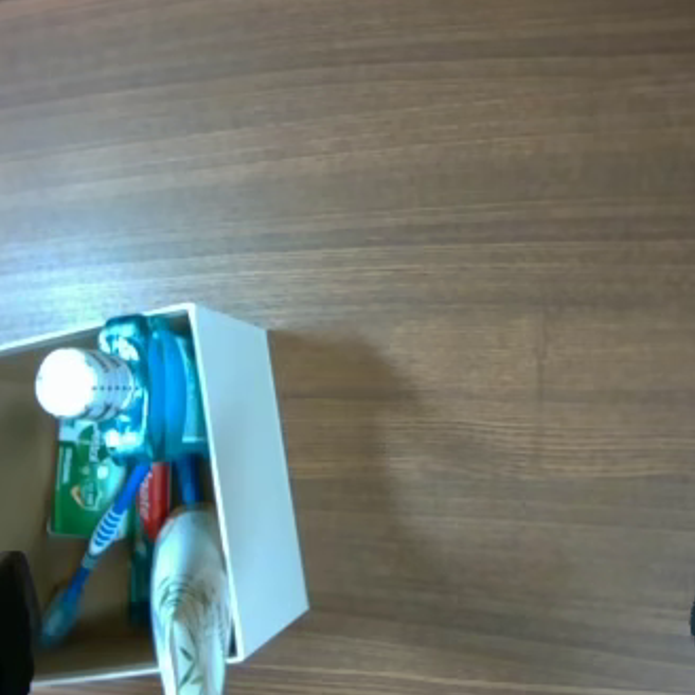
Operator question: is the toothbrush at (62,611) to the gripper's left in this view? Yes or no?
Yes
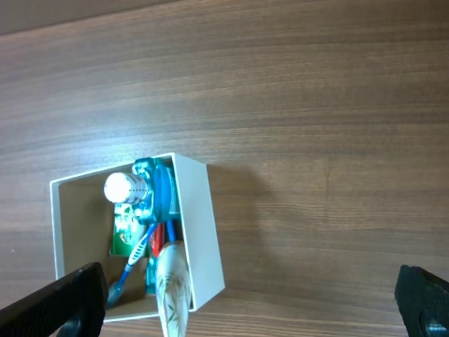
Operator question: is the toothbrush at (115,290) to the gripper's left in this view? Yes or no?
Yes
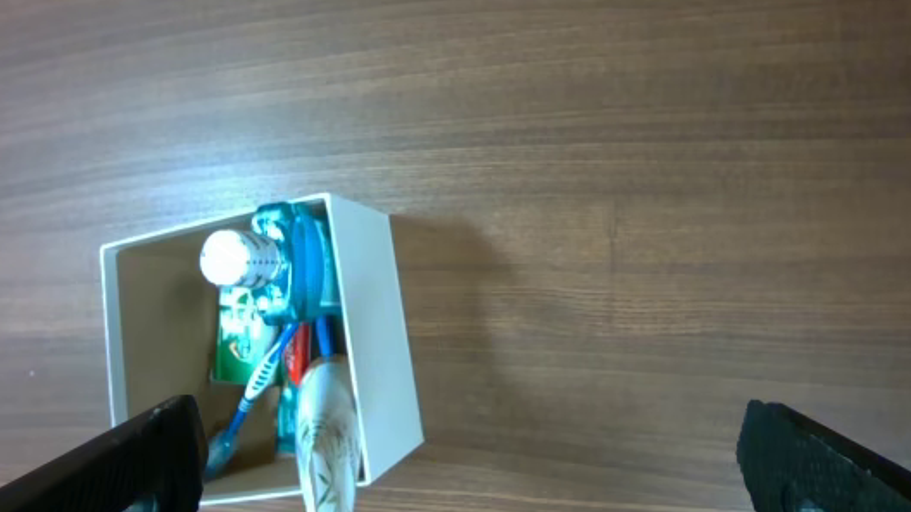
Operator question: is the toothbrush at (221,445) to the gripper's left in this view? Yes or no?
Yes
